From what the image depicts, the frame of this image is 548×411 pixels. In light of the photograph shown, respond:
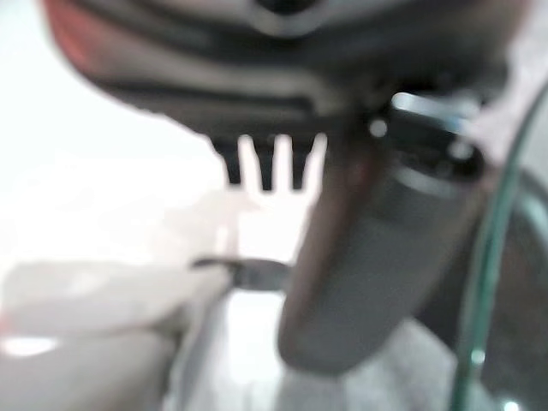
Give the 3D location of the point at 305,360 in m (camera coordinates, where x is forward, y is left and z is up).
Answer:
(0.088, -0.006, -0.049)

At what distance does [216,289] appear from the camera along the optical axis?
184 millimetres

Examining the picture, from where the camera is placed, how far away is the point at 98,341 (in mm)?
90

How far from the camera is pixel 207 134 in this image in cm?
7.6

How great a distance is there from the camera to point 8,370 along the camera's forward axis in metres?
0.068

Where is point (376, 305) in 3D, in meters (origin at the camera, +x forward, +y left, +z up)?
(0.063, -0.022, -0.022)

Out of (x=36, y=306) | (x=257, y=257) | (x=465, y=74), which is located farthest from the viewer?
(x=257, y=257)

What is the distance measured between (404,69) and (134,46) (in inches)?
1.82

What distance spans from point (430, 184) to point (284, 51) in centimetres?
3.4

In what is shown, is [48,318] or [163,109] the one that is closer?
[163,109]

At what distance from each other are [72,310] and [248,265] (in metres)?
0.352

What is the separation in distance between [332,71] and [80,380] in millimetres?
103

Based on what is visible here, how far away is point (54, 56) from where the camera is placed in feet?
1.562

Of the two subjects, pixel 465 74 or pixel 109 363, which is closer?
pixel 465 74

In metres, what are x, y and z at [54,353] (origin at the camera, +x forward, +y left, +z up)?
(0.080, 0.072, -0.043)

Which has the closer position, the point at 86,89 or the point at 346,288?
the point at 346,288

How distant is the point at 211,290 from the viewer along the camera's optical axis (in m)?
0.176

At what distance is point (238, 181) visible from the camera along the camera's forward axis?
16.8 centimetres

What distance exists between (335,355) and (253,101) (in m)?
0.076

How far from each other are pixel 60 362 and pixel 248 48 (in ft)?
0.327

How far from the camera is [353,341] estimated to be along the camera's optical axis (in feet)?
0.242

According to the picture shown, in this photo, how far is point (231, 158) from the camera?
0.147m

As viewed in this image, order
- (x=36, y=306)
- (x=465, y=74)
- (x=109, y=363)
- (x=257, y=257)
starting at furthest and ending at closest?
(x=257, y=257) → (x=36, y=306) → (x=109, y=363) → (x=465, y=74)
